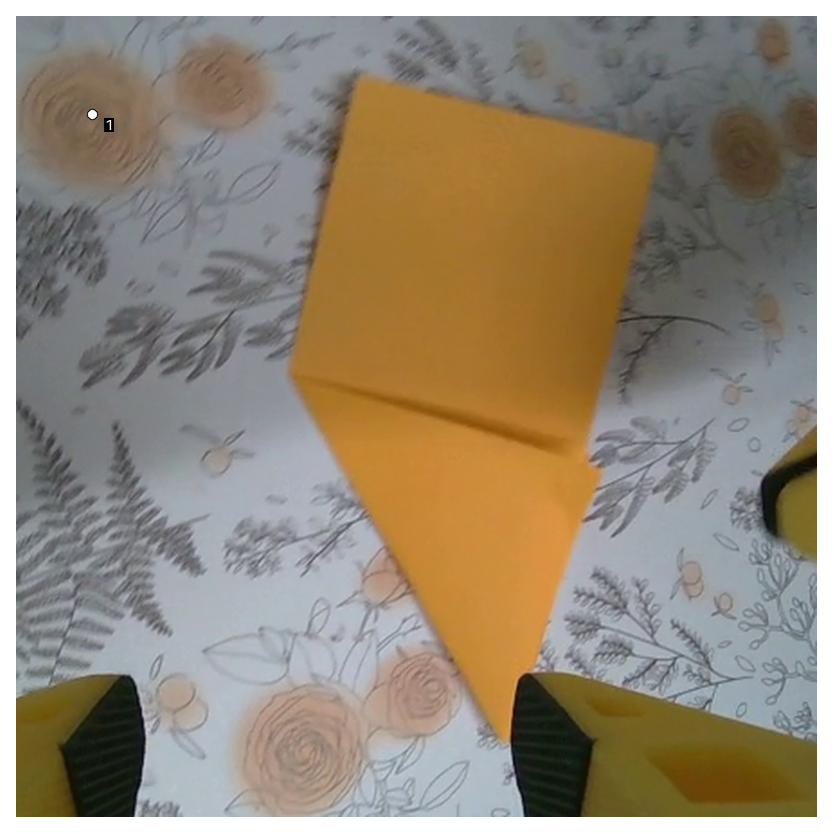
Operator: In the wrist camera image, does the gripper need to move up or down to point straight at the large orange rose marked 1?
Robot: Direction: up.
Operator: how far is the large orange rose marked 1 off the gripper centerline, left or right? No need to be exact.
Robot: About 3 inches left.
